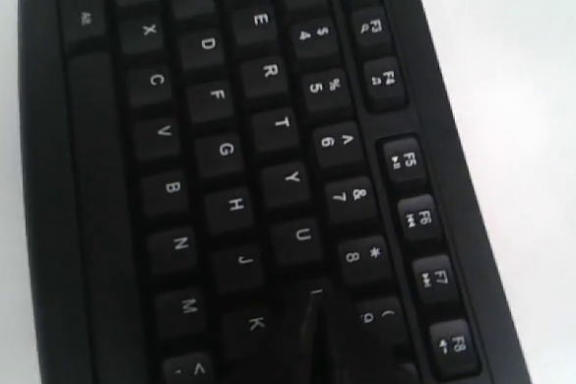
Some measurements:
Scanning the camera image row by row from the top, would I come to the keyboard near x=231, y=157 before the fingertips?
Yes.
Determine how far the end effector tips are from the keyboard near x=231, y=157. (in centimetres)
I'd put it at 6.9 cm.
